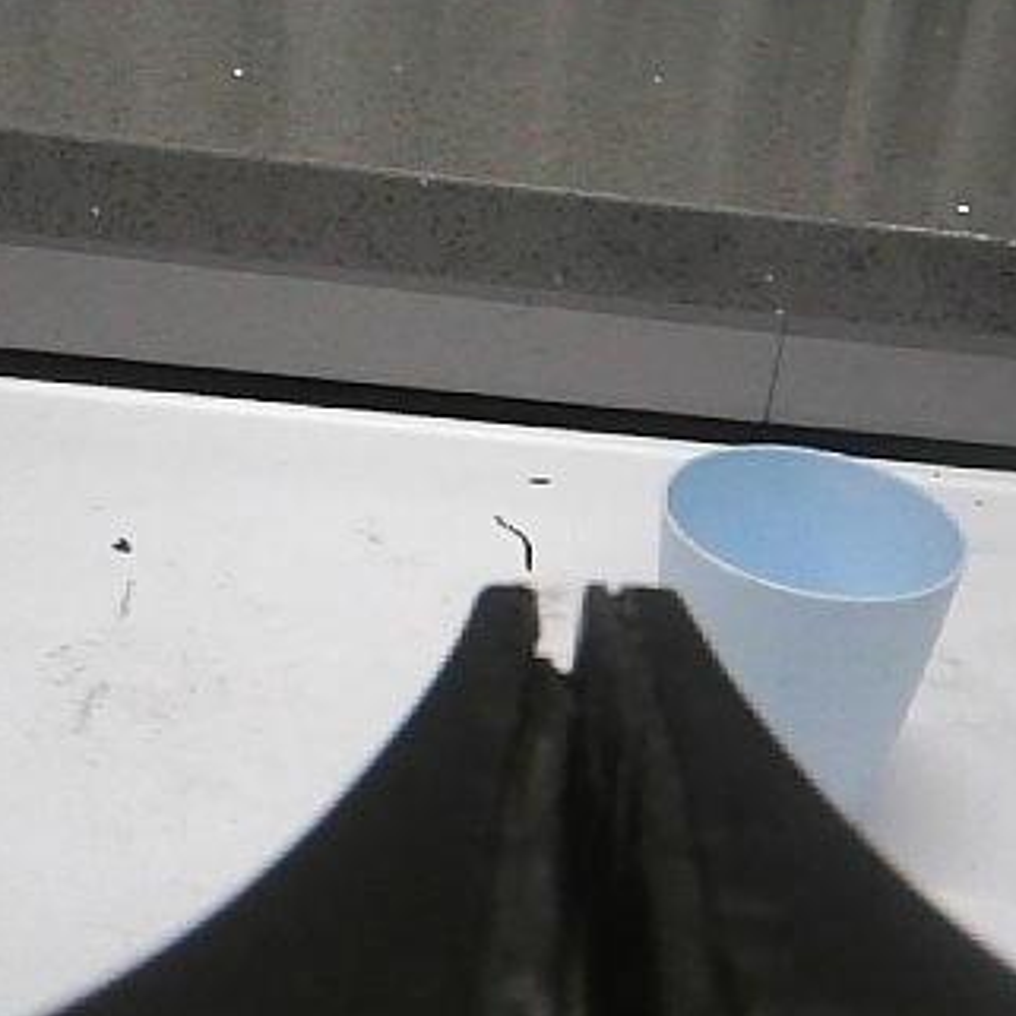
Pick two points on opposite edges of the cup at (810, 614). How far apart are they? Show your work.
Real span ≈ 6.8 cm
Edge pixels: (660, 551), (926, 663)
Span in the image = sqrt((926 - 660)^2 + (663 - 551)^2) = 289 px
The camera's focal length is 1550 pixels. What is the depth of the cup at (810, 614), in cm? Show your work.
Depth = focal length * real span / span in the image = 1550 * 6.8 / 289 = 36.5 cm
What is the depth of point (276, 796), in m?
0.389
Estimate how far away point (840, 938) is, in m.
0.074
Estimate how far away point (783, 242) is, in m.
0.572
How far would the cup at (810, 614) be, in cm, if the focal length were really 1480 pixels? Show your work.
Depth = focal length * real span / span in the image = 1480 * 6.8 / 289 = 34.8 cm
